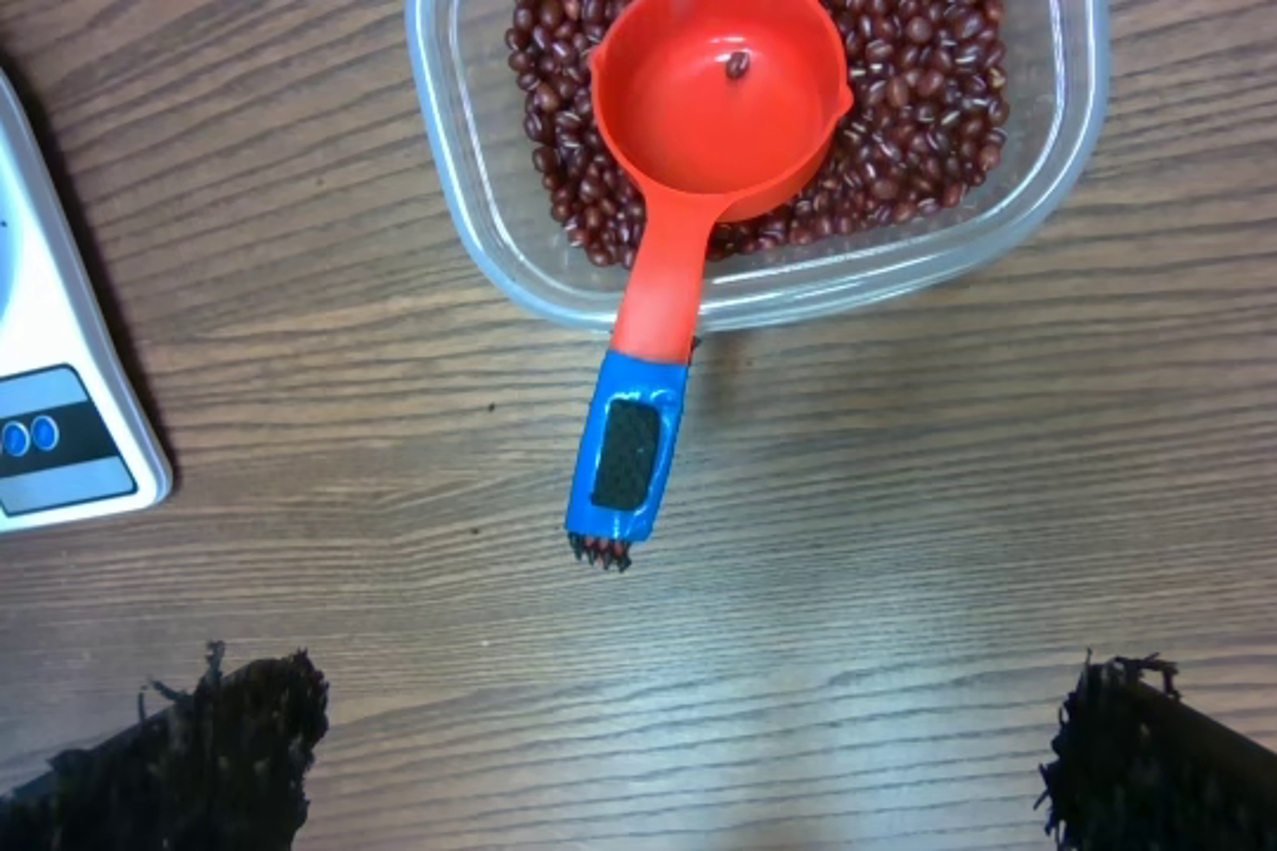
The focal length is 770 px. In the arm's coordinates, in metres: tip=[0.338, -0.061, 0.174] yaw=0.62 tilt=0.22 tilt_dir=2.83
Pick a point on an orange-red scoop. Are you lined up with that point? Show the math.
Orange-red scoop: pixel (717, 83)
Spot straight below the gripper: (770, 392)
Error right in the picture ≈ -0.013 m
Error up in the picture ≈ 0.093 m
Picture right, in the arm's axes = (cos(yaw), sin(yaw)) = (cos(0.62), sin(0.62)) = (0.814, 0.581)
Picture up, in the arm's axes = (-sin(yaw), cos(yaw)) = (-0.581, 0.814)
Move = error right × picture right + error up × picture up = -0.013 × (0.814, 0.581) + 0.093 × (-0.581, 0.814) = (-0.065, 0.068) m
New position = tip + move = (0.338, -0.061) + (-0.065, 0.068) = (0.273, 0.007) m
Length of the move = √((-0.065)² + 0.068²) = 0.094 m
Lined up (within 0.02 m)? 0.094 ≥ 0.02, so no
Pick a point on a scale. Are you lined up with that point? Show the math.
Scale: pixel (31, 355)
Spot straight below the gripper: (770, 392)
Error right in the picture ≈ -0.277 m
Error up in the picture ≈ 0.008 m
Picture right, in the arm's axes = (cos(yaw), sin(yaw)) = (cos(0.62), sin(0.62)) = (0.814, 0.581)
Picture up, in the arm's axes = (-sin(yaw), cos(yaw)) = (-0.581, 0.814)
Move = error right × picture right + error up × picture up = -0.277 × (0.814, 0.581) + 0.008 × (-0.581, 0.814) = (-0.230, -0.154) m
New position = tip + move = (0.338, -0.061) + (-0.230, -0.154) = (0.108, -0.215) m
Length of the move = √((-0.230)² + (-0.154)²) = 0.277 m
Lined up (within 0.02 m)? 0.277 ≥ 0.02, so no
